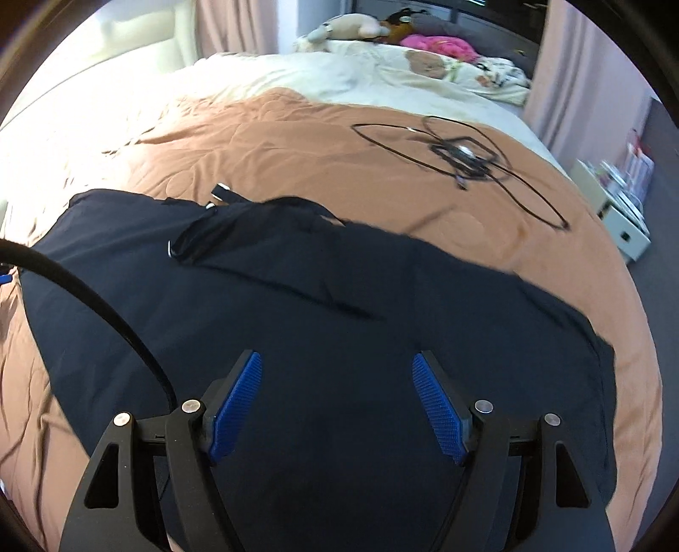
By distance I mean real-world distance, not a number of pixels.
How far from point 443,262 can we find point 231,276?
0.208 metres

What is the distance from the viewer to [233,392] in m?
0.082

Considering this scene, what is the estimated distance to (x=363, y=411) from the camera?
17.6 centimetres

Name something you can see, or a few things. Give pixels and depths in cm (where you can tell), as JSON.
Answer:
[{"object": "pants", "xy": [339, 322], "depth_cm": 21.5}, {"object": "tangled black cable", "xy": [462, 156]}, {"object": "cream duvet", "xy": [339, 76]}]

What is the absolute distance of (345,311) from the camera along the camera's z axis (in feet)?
0.724

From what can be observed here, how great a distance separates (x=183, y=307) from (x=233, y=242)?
83 millimetres

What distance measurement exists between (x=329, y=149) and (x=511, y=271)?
30.3 centimetres

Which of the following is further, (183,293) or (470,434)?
(183,293)

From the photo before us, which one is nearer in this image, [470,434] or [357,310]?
[470,434]

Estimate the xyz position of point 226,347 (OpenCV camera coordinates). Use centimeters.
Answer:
(-8.8, 4.9, 19.8)

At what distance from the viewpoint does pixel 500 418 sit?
0.202 ft

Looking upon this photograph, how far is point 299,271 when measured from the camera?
0.781 ft

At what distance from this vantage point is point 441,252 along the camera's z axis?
25.8 cm

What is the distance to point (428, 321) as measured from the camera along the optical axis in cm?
21.8

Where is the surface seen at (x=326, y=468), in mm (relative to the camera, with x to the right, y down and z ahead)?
(-7, 125, 152)

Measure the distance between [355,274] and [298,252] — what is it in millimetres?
59

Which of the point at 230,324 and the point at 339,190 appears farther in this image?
the point at 339,190

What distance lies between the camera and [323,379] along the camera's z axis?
0.617 feet
